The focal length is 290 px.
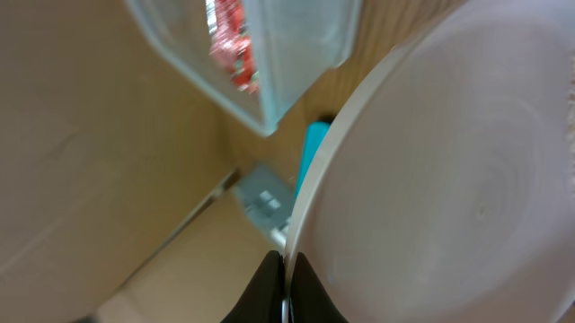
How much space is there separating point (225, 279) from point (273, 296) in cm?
120.1

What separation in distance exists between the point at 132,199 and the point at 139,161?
0.435ft

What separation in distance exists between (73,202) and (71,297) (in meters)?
0.41

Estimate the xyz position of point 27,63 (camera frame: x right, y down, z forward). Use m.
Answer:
(-0.312, -0.118, 0.350)

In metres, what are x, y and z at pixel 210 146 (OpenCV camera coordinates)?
(-0.218, -0.039, 0.852)

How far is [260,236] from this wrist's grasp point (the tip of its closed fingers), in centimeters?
118.1

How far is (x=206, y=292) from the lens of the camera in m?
1.13

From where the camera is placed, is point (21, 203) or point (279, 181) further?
point (279, 181)

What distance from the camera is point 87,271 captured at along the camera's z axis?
76.8cm

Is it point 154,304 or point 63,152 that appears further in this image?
point 154,304

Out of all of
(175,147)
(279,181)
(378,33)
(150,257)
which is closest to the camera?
(378,33)

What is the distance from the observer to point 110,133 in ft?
1.71

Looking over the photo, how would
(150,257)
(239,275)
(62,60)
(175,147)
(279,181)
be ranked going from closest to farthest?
(62,60) → (175,147) → (279,181) → (150,257) → (239,275)

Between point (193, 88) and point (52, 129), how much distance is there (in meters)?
0.27

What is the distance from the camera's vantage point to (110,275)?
89.4 cm

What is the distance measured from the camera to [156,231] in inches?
37.16

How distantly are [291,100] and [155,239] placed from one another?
36.07 inches

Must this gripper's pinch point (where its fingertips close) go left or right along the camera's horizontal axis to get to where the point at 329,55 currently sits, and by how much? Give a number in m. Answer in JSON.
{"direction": "right", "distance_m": 0.037}

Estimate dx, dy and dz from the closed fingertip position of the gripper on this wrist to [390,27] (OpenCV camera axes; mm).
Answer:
(77, -132, 117)

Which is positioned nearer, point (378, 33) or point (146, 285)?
point (378, 33)

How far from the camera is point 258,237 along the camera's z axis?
1232 millimetres

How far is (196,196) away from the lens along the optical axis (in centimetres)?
99.7

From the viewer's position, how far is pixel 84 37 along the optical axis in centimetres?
37.7

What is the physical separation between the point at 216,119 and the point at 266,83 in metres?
0.62

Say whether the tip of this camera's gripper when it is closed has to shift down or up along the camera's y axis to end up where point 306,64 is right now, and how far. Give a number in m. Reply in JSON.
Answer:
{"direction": "up", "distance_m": 0.107}

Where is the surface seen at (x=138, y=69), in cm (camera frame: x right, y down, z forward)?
(-24.2, -15.0, 47.8)

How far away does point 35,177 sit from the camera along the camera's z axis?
1.503ft
